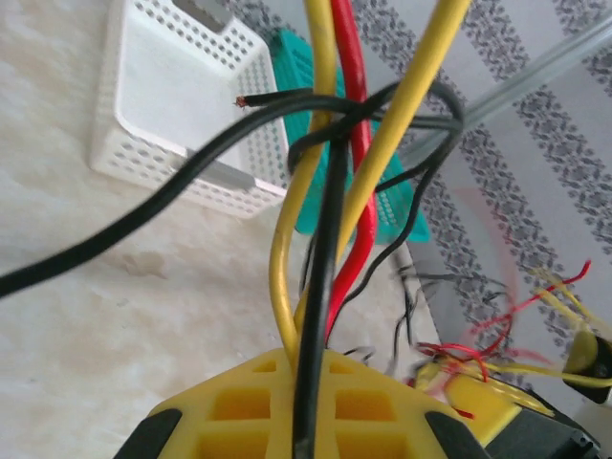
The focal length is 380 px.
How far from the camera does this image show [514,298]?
2.368 ft

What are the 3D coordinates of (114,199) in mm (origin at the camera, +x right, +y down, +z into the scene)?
(-176, -32, 356)

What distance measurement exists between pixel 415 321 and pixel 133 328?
0.521 m

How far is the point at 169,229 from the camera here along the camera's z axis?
0.387m

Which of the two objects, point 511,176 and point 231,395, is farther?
point 511,176

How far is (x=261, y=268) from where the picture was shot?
1.508ft

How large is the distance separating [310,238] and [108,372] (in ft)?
1.080

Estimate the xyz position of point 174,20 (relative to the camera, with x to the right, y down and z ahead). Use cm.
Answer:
(-16.9, -28.7, 50.4)

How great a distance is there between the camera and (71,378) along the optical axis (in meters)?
0.266

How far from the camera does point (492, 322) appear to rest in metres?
0.734

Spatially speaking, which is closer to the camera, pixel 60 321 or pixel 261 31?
pixel 60 321

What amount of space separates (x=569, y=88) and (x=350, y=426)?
91.5 centimetres

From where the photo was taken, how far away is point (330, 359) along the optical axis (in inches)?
3.34

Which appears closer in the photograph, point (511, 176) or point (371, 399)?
point (371, 399)

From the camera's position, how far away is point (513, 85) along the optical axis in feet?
2.611

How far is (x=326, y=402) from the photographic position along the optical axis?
6.8 centimetres

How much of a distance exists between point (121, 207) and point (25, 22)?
0.708ft

